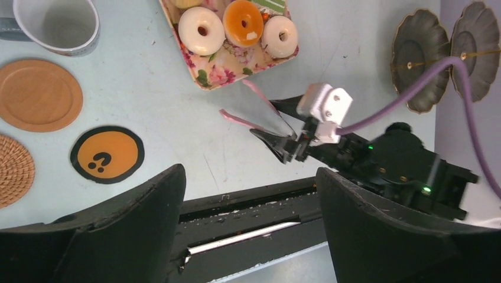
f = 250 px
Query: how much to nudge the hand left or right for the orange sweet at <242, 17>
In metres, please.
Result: Maybe 0.012 m to the left.
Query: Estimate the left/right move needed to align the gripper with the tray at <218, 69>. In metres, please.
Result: From here, 0.053 m to the left.
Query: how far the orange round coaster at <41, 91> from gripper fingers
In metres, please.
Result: The fingertips are 0.318 m from the orange round coaster at <41, 91>.
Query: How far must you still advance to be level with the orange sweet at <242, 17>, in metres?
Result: About 0.320 m along the axis.
